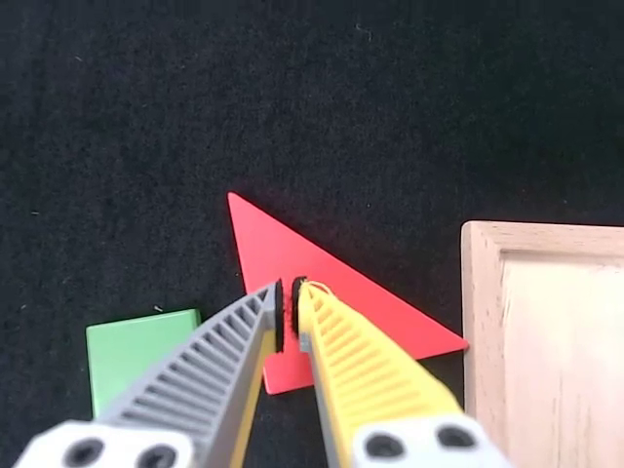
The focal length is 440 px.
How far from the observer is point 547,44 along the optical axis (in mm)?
166

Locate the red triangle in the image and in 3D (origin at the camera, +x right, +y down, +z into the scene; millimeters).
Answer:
(322, 265), at (7, 12, 142)

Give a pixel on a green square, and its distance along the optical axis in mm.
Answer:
(136, 349), 137 mm

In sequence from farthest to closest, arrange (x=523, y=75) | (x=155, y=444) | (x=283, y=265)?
(x=523, y=75) → (x=283, y=265) → (x=155, y=444)

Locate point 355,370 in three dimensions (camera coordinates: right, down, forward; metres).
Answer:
(0.011, 0.030, 0.094)

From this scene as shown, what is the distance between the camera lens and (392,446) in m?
0.073

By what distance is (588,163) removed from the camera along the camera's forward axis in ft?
0.521

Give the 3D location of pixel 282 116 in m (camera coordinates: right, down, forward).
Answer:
(-0.007, -0.040, 0.159)

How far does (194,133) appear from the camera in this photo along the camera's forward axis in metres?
0.158

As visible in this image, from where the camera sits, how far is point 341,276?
0.465 ft

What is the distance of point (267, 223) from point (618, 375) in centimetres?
12.7

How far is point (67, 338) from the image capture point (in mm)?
146

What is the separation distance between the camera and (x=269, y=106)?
0.160 m

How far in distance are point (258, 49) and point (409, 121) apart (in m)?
0.061

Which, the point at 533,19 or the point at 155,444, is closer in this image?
the point at 155,444

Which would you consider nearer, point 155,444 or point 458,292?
point 155,444

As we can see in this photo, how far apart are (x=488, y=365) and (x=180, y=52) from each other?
0.151 m

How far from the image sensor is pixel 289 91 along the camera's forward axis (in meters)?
0.161
